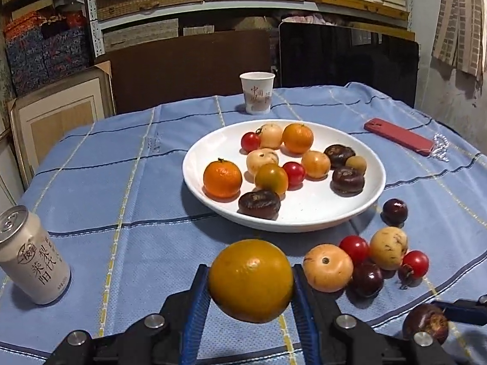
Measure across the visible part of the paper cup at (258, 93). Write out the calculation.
Real size ≈ 5.8 cm
Edge pixels: (243, 93), (272, 93)
Apparent size = 272 - 243 = 29 px
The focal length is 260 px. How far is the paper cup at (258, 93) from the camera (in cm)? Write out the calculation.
Distance = focal length · real size / apparent size = 260 · 5.8 / 29 = 52.0 cm
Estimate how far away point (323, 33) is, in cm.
109.0
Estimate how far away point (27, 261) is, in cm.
16.4
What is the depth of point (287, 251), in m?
0.251
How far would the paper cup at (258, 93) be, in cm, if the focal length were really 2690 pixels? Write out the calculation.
Distance = focal length · real size / apparent size = 2690 · 5.8 / 29 = 538.0 cm
